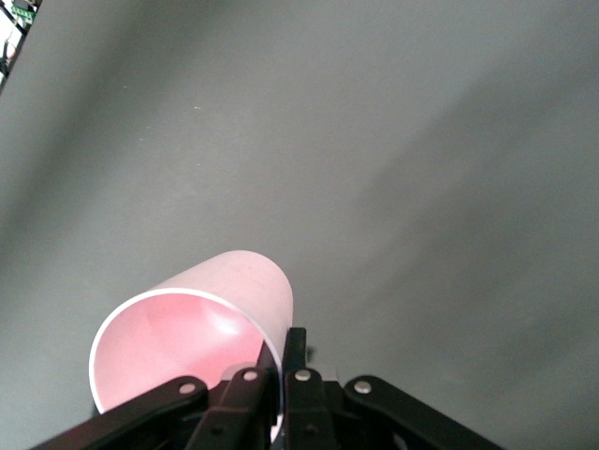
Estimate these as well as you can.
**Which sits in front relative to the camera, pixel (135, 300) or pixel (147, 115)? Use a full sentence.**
Comparing pixel (135, 300) with pixel (147, 115), the nearer to the camera is pixel (135, 300).

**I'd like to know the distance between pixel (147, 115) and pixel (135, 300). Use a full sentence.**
From pixel (147, 115) to pixel (135, 300) it is 17.6 in.

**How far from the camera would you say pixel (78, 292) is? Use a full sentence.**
The depth of pixel (78, 292) is 25.6 in.

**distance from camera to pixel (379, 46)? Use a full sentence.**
In camera coordinates, pixel (379, 46) has a depth of 17.9 in.

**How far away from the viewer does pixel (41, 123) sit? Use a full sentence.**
From where the picture was taken, pixel (41, 123) is about 21.7 in away.

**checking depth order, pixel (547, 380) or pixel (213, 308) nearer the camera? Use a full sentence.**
From the camera's viewpoint, the closer of pixel (547, 380) and pixel (213, 308) is pixel (213, 308).

